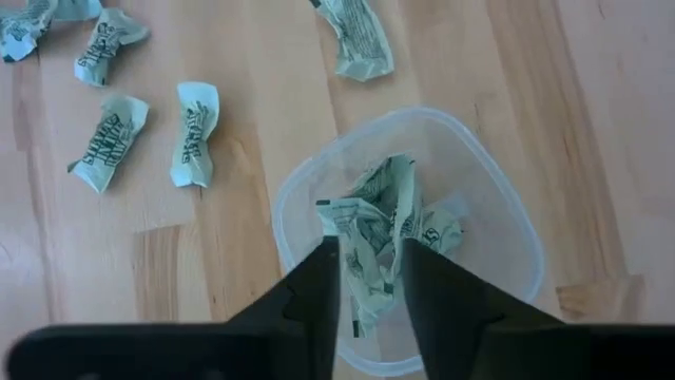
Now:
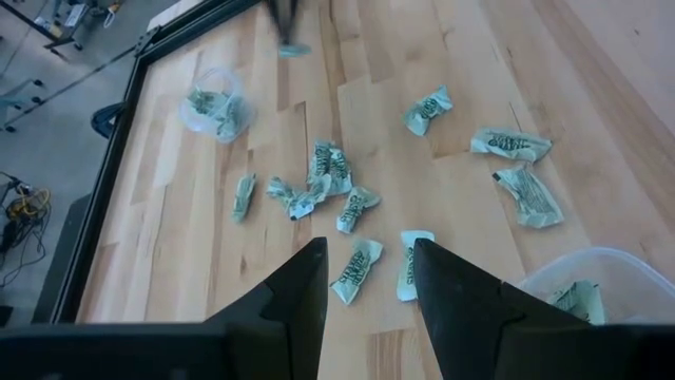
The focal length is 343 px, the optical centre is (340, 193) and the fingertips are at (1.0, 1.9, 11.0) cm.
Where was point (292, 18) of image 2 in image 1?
out of view
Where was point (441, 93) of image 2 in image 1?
out of view
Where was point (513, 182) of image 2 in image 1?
[336, 10]
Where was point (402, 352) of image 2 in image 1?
[178, 253]
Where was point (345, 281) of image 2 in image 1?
[92, 161]
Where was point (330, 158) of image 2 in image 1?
out of view
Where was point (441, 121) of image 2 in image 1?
out of view
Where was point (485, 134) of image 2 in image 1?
out of view
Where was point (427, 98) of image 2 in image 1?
out of view
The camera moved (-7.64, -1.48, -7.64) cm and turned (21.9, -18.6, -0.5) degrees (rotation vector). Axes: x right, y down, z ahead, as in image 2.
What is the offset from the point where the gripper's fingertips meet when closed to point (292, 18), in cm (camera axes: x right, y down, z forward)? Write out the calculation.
Same point in image 1: out of view, so can't triangulate
Depth ≈ 29.0 cm
Right of the camera = (x - centre x) · depth / focal length = (292 - 340) · 29.0 / 343 = -4.1 cm
Down from the camera = (y - centre y) · depth / focal length = (18 - 193) · 29.0 / 343 = -14.8 cm
Offset = (right, down, depth) - fingertips = (-4.1, -14.8, 29.0) - (1.0, 1.9, 11.0) = (-5.1, -16.7, 18.0) cm
Is that point where the fingertips would close? no
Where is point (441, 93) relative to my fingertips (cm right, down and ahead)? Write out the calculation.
Same point in image 1: out of view, so can't triangulate
Depth ≈ 32.3 cm
Right of the camera = (x - centre x) · depth / focal length = (441 - 340) · 32.3 / 343 = 9.5 cm
Down from the camera = (y - centre y) · depth / focal length = (93 - 193) · 32.3 / 343 = -9.4 cm
Offset = (right, down, depth) - fingertips = (9.5, -9.4, 32.3) - (1.0, 1.9, 11.0) = (8.5, -11.3, 21.3) cm
Is that point where the fingertips would close? no
